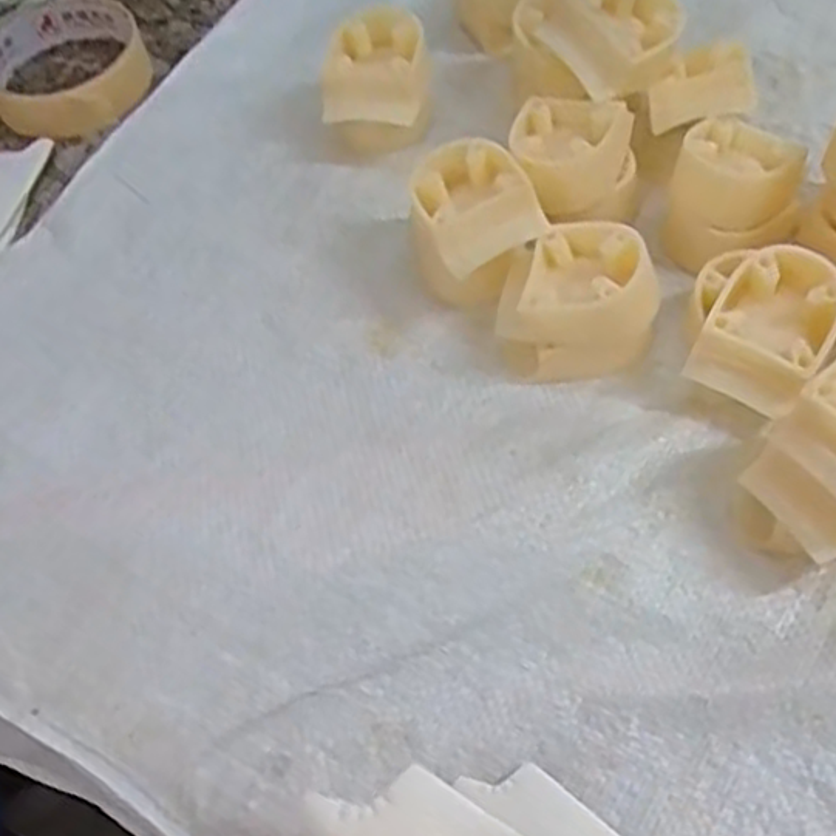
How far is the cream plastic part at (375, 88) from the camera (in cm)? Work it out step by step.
Edge pixels: (377, 6), (377, 152)
Physical span ≈ 7.0 cm
Apparent span = 152 - 6 = 146 px
Focal length ≈ 950 px
Distance from the camera = focal length × physical span / apparent span = 950 × 7.0 / 146 = 45.5 cm
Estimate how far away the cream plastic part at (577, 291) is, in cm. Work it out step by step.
Edge pixels: (498, 301), (659, 301)
Physical span ≈ 6.5 cm
Apparent span = 659 - 498 = 161 px
Distance from the camera = focal length × physical span / apparent span = 950 × 6.5 / 161 = 38.4 cm
